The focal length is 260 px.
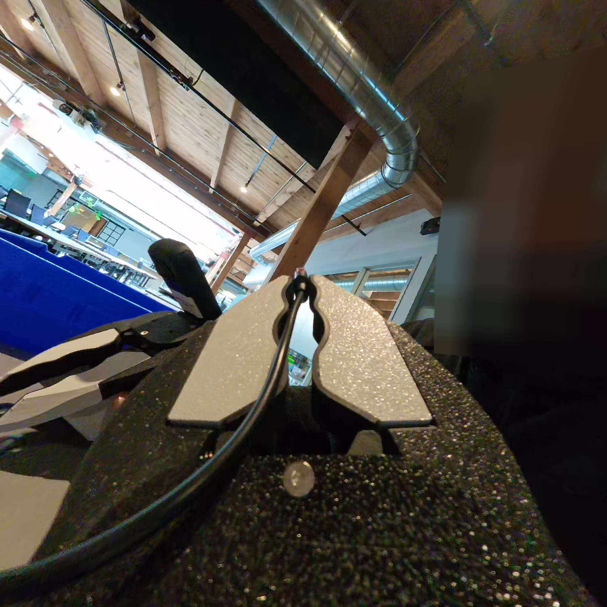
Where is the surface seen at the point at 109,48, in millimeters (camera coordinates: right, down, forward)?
(-2753, -3626, 3647)

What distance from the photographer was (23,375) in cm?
19.6

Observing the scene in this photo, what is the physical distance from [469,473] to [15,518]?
0.222 m

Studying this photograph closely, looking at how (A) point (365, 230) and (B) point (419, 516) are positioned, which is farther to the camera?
(A) point (365, 230)

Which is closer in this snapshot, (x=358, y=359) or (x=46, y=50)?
(x=358, y=359)

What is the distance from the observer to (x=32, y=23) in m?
3.843

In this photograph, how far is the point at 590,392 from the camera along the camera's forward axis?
0.230 m

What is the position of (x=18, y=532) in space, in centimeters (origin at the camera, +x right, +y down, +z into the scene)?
(-14.7, 11.7, 13.5)

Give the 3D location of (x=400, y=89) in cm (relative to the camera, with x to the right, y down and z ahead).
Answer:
(75.1, -166.8, 202.1)

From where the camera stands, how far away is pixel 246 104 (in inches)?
78.01

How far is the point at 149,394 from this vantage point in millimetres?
69

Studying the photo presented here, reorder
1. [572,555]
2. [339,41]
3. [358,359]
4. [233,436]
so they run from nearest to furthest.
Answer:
[233,436]
[358,359]
[572,555]
[339,41]

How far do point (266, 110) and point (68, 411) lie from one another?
2.457 m

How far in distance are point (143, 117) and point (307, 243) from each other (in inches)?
197.77

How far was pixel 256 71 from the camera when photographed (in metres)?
1.979

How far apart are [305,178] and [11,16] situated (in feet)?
17.228

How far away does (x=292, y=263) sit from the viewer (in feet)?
6.487

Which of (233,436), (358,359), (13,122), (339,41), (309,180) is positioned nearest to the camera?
(233,436)

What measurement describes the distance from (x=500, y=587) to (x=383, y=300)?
4.740 metres

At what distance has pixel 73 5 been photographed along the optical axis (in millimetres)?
3294

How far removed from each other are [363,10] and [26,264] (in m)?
2.772

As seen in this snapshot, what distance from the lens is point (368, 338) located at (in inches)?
3.53
